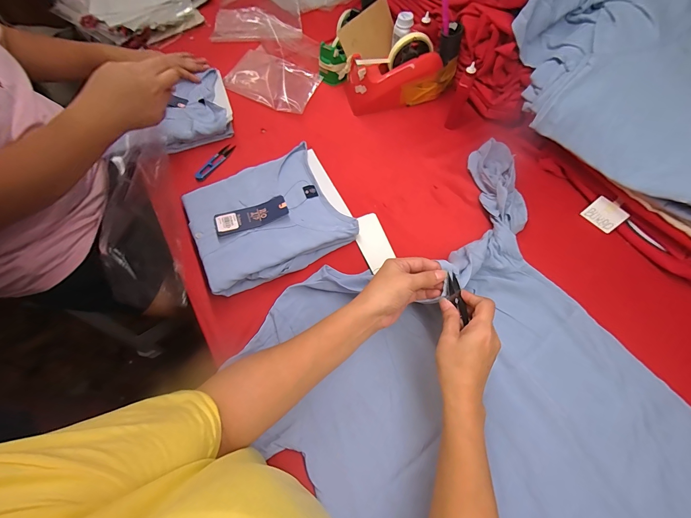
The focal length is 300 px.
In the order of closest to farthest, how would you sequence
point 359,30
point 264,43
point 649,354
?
point 649,354
point 359,30
point 264,43

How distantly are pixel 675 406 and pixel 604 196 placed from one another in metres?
0.327

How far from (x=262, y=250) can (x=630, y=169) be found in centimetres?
56.2

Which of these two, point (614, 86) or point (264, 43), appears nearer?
point (614, 86)

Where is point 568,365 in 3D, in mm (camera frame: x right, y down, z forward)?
(317, 151, 426)

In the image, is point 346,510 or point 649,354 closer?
point 346,510

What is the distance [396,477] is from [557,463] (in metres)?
0.206

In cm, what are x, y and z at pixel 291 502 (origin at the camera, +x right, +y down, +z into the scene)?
(-4.6, 20.7, 25.5)

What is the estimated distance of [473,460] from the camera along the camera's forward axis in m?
0.301

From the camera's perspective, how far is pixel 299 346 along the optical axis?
0.342 meters

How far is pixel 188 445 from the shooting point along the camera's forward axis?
0.245 metres

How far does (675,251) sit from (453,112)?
1.409 ft

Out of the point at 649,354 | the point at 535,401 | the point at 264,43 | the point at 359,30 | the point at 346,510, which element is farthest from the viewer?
the point at 264,43

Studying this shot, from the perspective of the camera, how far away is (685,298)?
0.477 metres

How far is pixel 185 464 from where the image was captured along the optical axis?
0.764 ft

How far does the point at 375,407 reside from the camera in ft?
1.382

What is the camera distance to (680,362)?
1.484 feet

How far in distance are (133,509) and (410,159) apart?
23.47 inches

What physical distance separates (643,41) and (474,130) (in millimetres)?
256

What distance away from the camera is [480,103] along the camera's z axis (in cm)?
61.8

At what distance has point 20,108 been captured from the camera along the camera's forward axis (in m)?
0.532

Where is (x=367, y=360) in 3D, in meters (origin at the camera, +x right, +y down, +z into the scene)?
(0.033, 0.150, 0.442)

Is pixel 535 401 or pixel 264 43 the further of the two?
pixel 264 43
